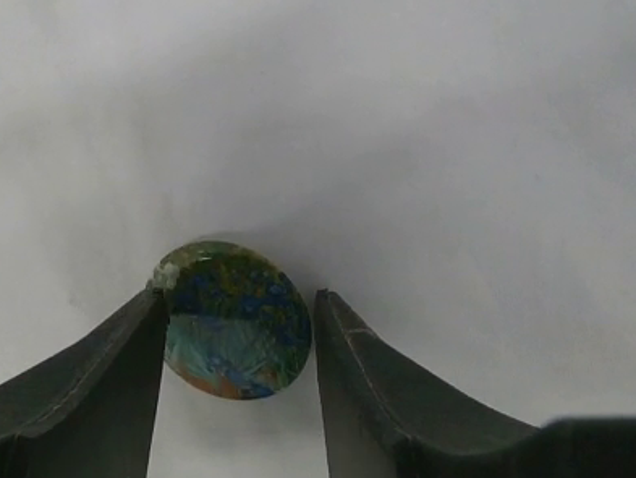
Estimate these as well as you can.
point 585,224 camera distance	13.7 cm
point 72,264 range from camera	15.9 cm
point-to-point distance point 575,331–point 585,224	2.5 cm
point 177,227 to point 225,149 straight line	2.3 cm
